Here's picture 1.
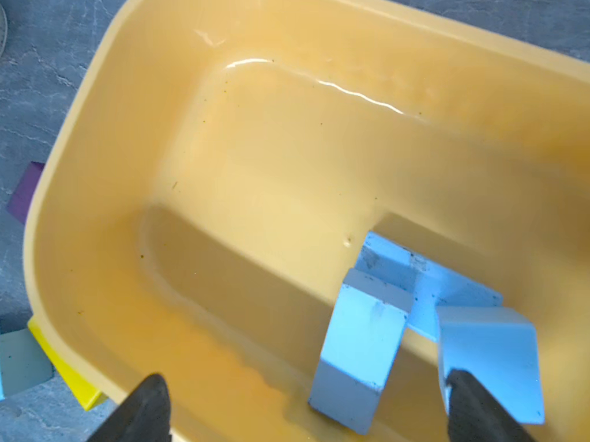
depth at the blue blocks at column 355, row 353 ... 16.7 centimetres
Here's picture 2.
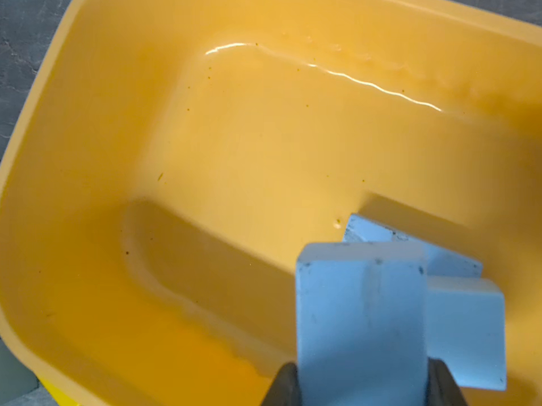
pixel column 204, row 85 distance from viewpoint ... 21.9 centimetres
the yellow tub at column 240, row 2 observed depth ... 17.3 centimetres
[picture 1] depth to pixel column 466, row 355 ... 13.7 centimetres
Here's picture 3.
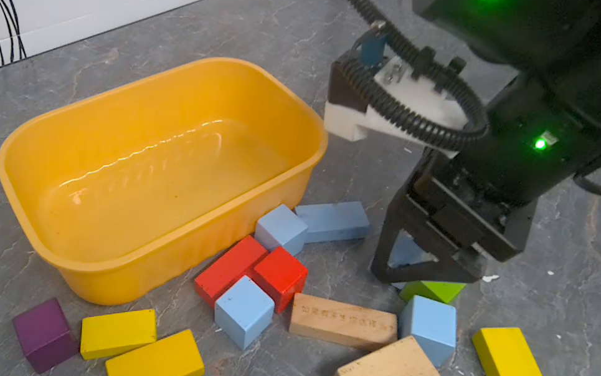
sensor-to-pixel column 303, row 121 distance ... 38.2 centimetres
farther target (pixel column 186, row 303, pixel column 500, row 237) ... Pixel column 186, row 303
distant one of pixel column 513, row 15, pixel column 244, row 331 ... Pixel column 244, row 331
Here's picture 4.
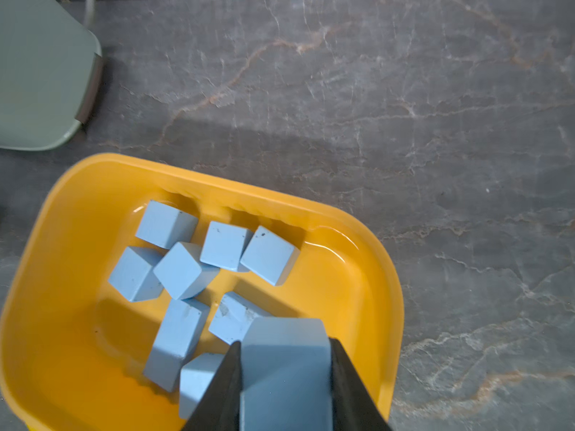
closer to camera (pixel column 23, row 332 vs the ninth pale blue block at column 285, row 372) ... The ninth pale blue block at column 285, row 372
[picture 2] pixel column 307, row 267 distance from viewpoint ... 8.4 centimetres
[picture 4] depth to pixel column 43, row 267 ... 17.5 centimetres
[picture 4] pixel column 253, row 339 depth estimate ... 8.4 centimetres
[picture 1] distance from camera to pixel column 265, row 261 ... 20.5 centimetres
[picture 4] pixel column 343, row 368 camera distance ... 7.7 centimetres
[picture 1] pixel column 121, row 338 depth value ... 17.5 centimetres
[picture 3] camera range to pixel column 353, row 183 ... 42.2 centimetres
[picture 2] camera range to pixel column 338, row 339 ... 8.4 centimetres
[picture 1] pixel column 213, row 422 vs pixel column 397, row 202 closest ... Pixel column 213, row 422
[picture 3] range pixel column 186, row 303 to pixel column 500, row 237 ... 21.0 centimetres
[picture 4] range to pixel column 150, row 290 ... 19.4 centimetres
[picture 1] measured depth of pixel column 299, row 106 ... 20.0 centimetres
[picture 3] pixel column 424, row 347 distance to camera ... 29.1 centimetres
